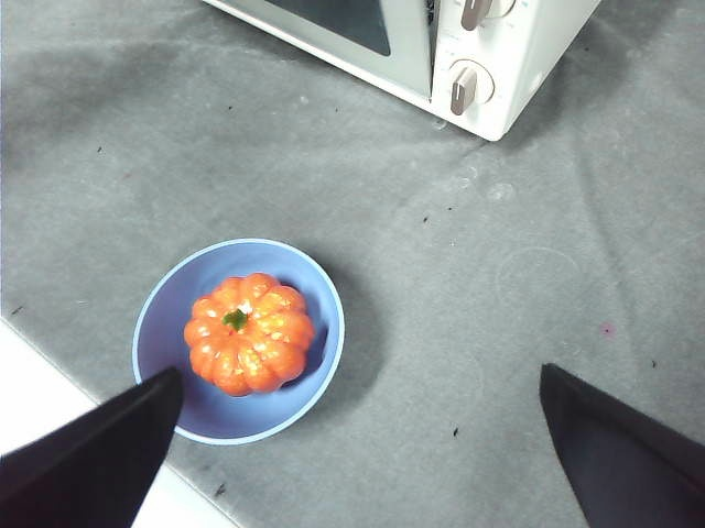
At which pixel can you see a bowl, and how far away, in cm?
=> (321, 288), 34.4 centimeters
The pumpkin located at (250, 333) sits on which side of the fingers, left or right?
=> left
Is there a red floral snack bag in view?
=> no
